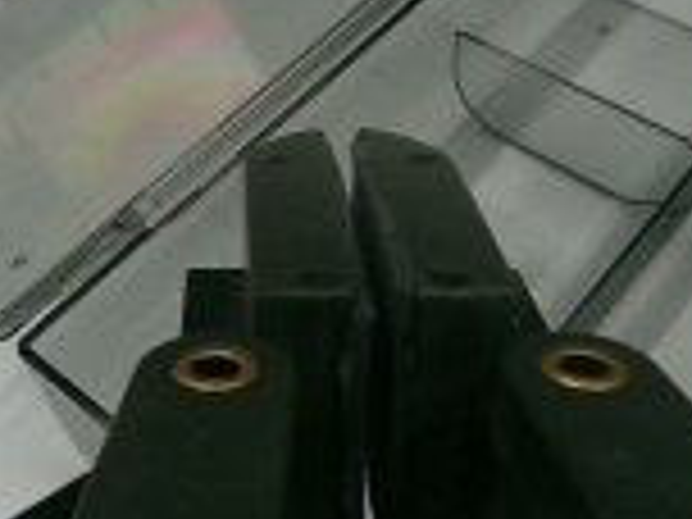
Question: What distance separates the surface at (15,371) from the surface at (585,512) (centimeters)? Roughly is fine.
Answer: I'd say 16 centimeters.

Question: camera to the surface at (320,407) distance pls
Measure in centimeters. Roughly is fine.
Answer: I'd say 9 centimeters.

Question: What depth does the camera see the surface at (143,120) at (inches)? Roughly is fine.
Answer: It's about 10 inches away.

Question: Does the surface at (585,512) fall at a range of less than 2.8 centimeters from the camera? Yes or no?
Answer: no

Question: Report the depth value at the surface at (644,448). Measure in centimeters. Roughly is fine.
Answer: It's 7 centimeters away.

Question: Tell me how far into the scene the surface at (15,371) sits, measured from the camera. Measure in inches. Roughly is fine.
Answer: 8 inches.

